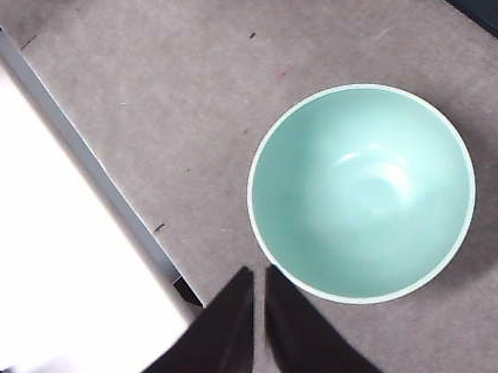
For a two-finger grasp, how wide is the bowl near (362, 192)?
approx. 11.5 centimetres
